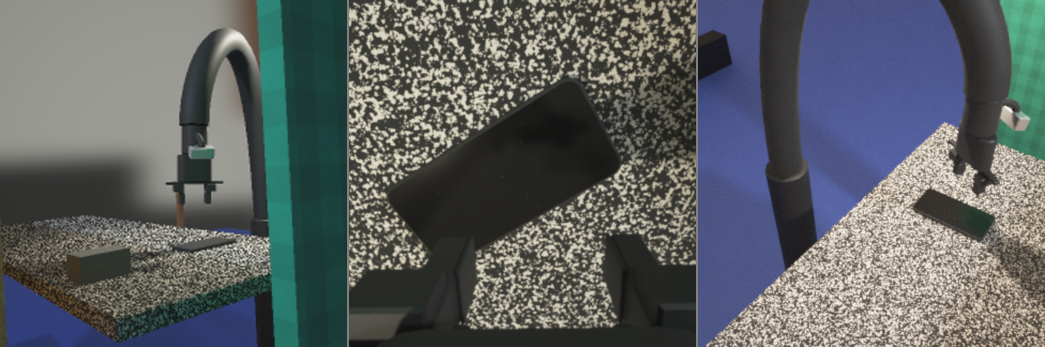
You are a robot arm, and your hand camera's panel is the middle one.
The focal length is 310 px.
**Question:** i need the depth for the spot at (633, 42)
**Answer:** That's 18.4 cm.

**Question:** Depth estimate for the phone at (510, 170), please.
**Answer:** Somewhere near 20.2 cm.

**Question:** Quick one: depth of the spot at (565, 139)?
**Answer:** Roughly 19.5 cm.

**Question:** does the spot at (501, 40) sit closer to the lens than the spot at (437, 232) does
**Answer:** Yes.

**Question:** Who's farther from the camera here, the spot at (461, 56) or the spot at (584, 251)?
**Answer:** That's the spot at (584, 251).

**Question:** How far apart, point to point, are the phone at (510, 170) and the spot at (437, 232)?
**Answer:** approx 6.9 cm

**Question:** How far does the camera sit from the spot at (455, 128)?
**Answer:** The spot at (455, 128) sits about 20.1 cm away.

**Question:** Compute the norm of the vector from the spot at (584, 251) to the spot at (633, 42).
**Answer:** Roughly 14.6 cm.

